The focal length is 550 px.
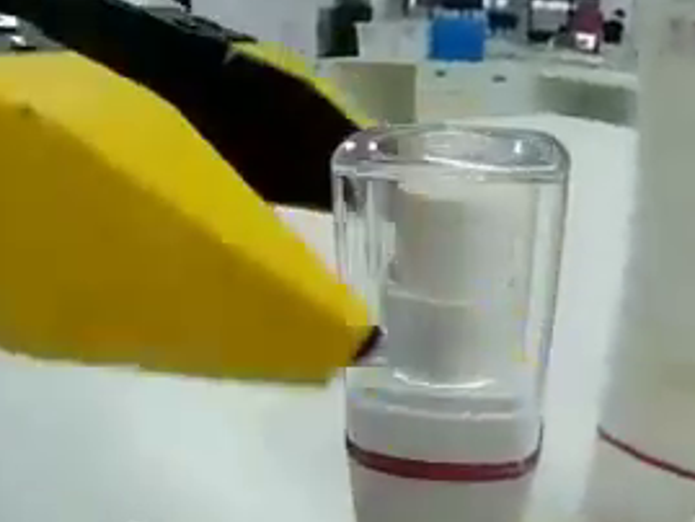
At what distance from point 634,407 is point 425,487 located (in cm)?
7.5

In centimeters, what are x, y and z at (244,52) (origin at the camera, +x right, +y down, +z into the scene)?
(-1.9, -3.6, 8.9)

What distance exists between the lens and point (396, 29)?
318.0cm

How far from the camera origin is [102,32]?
0.293 ft

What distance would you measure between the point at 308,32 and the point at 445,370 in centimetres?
503.8

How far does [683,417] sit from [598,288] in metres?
0.231

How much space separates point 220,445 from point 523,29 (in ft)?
17.923

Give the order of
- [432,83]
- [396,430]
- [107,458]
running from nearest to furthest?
[396,430] < [107,458] < [432,83]

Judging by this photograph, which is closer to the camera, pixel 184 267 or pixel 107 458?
pixel 184 267

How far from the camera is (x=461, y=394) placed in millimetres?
68

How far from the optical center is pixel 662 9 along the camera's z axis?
9.1 cm

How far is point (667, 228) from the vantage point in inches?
3.97

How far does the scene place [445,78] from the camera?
279.8cm

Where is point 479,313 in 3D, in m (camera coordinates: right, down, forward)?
(0.016, 0.006, 0.066)

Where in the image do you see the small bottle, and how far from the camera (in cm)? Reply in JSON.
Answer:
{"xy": [443, 378], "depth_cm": 6.9}

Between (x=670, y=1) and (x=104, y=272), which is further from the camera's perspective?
(x=670, y=1)

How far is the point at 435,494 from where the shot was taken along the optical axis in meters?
0.074

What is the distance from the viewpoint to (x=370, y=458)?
0.075 meters
